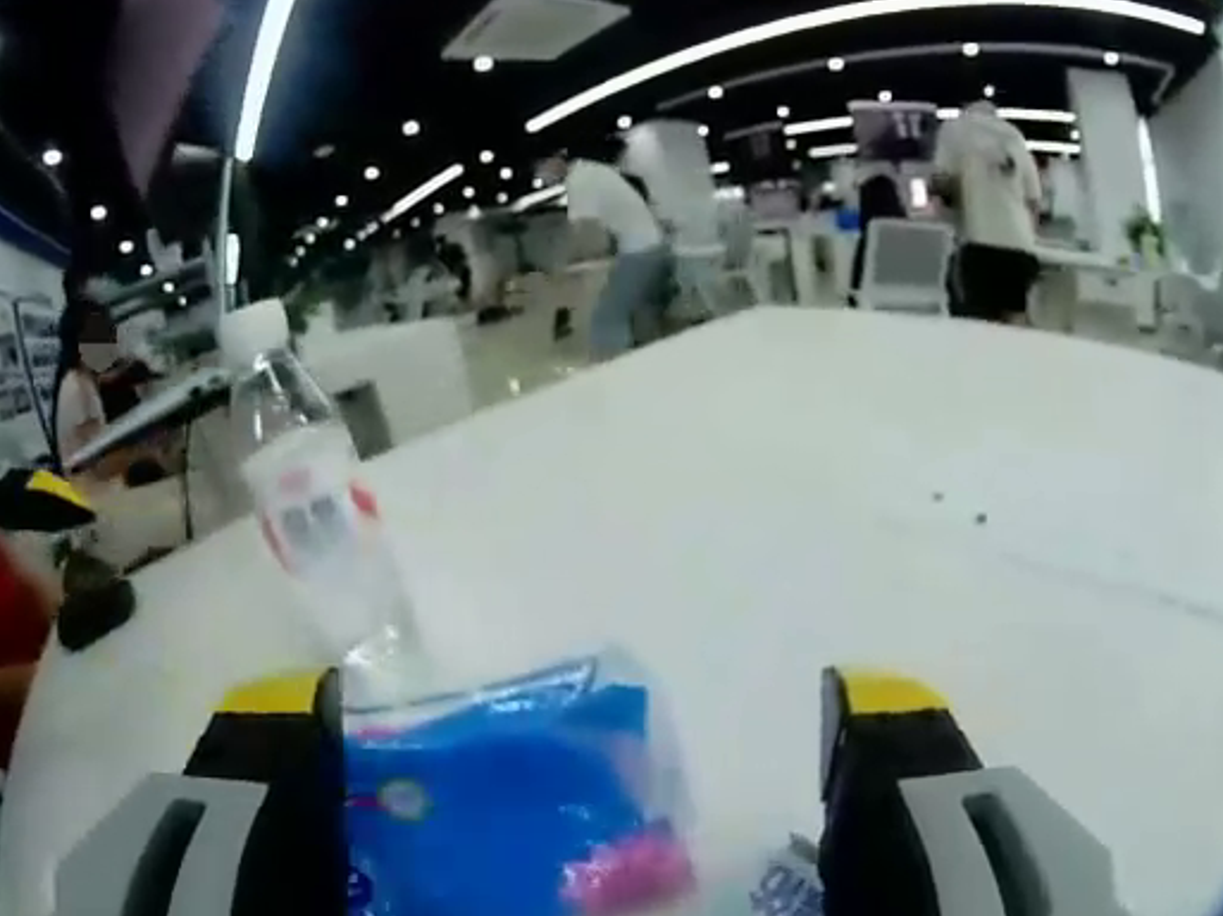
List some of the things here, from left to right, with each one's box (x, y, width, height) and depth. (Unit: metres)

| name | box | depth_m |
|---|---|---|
| clear plastic bottle | [219, 301, 208, 407] | 0.188 |
| white office chair | [851, 219, 103, 96] | 1.663 |

